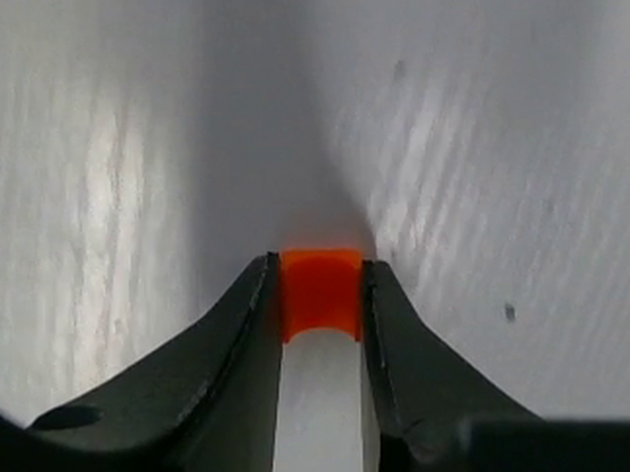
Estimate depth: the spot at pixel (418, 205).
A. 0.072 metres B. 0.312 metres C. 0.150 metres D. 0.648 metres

C. 0.150 metres

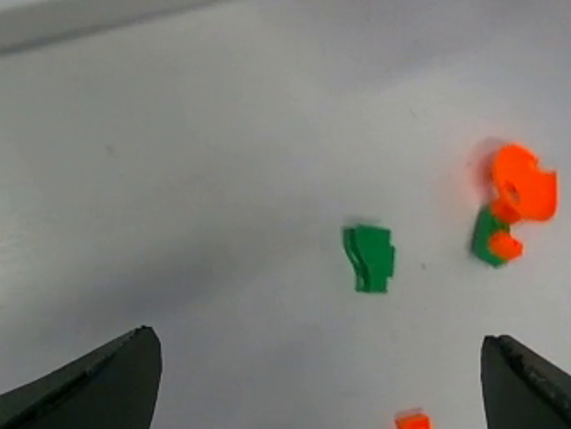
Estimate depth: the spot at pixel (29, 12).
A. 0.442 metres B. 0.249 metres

B. 0.249 metres

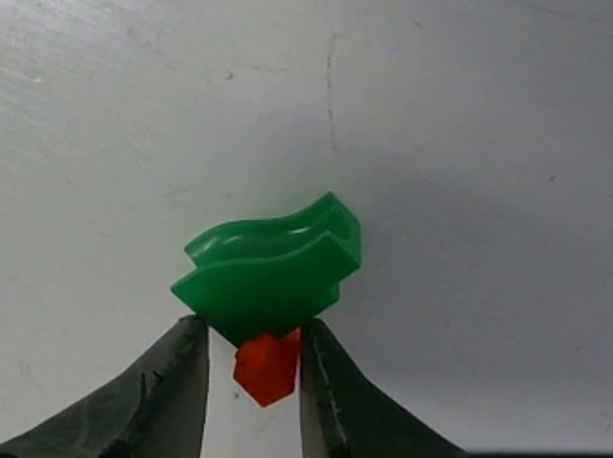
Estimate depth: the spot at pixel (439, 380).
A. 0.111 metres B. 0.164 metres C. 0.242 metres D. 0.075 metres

B. 0.164 metres

